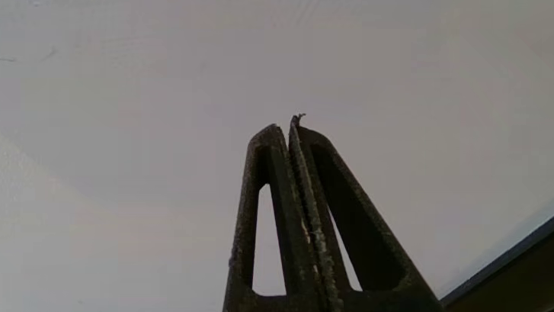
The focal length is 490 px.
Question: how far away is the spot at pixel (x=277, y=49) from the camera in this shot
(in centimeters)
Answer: 20.2

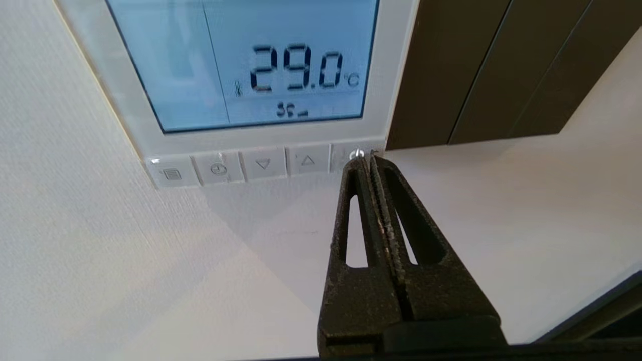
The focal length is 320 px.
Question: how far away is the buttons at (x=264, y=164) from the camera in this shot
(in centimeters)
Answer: 11.4

